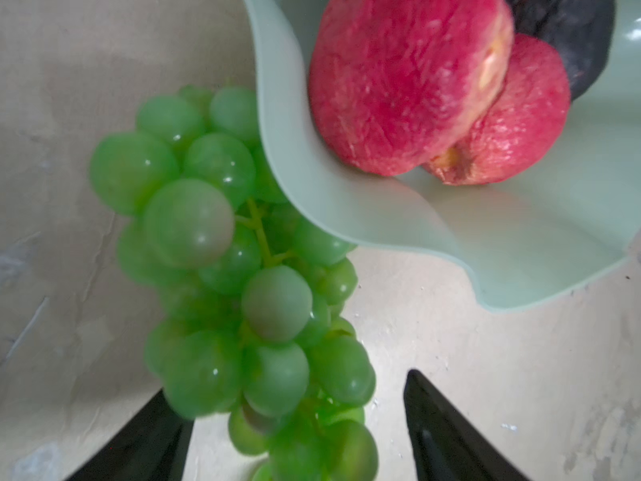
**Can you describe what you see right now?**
I see a bunch of green grapes on a pale, scuffed surface beside a pale green, wavy-edged bowl holding two wrinkled red fruits and a dark item, with two dark gripper fingertips at the bottom.

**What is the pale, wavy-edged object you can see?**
A bowl

**In terms of depth, which comes first from the camera: pixel [351, 135] or the grapes near [196, 221]? Reply in plain English.**
The grapes near [196, 221], by the look of it.

**how far away is pixel [478, 157] from pixel [456, 153]
(Unit: cm) Reply in plain English.**
Roughly 0.9 cm in a straight line.

**Length of the straight line joining the grapes near [196, 221] and pixel [351, 135]? (Unit: cm) Reply in plain English.**
Looks like 5.2 cm.

